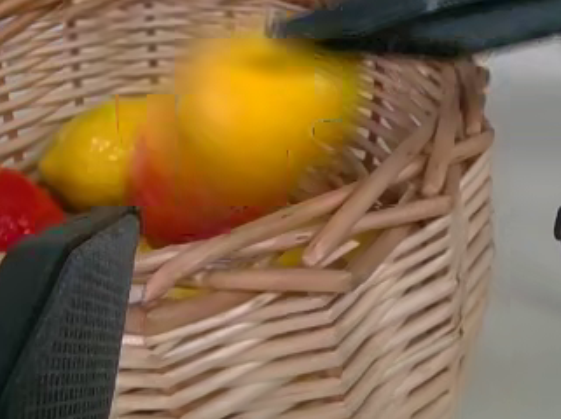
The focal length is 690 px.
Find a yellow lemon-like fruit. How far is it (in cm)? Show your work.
Position in the image: (86, 161)
Edge pixels: (72, 205), (120, 98)
Size in pixels = √((120 - 72)² + (205 - 98)²) = 117 px
True size ≈ 4.7 cm
Depth = focal length · true size / size in pixels = 690 · 4.7 / 117 = 27.7 cm
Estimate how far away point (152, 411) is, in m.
0.146
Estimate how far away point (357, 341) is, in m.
0.152
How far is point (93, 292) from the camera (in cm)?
8.4
